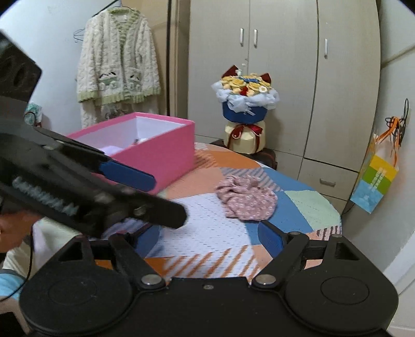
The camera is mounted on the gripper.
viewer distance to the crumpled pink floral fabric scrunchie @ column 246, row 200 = 30 centimeters
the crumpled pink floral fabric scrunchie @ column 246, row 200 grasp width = 10 centimeters
